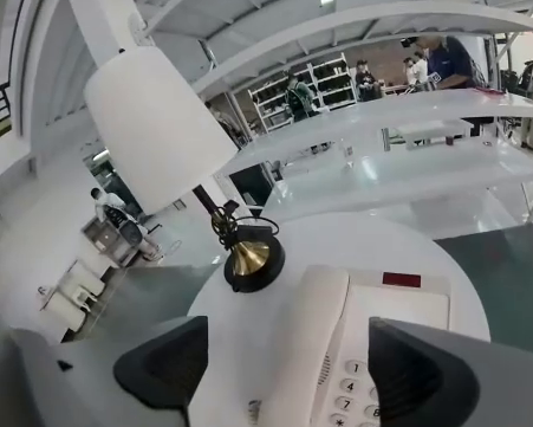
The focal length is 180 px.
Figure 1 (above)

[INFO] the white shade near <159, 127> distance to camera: 169 mm
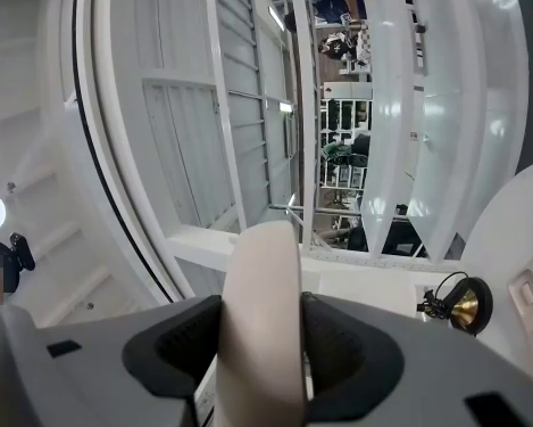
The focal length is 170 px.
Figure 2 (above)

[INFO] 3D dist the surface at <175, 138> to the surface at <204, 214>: 1064 mm
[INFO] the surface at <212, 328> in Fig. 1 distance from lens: 275 mm
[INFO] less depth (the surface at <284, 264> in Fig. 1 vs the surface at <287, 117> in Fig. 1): the surface at <284, 264> in Fig. 1
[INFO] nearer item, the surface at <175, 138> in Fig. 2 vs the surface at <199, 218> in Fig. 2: the surface at <175, 138> in Fig. 2
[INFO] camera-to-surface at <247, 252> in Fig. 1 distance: 308 mm
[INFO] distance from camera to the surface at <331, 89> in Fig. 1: 4405 mm
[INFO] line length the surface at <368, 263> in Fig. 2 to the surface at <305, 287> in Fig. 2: 435 mm
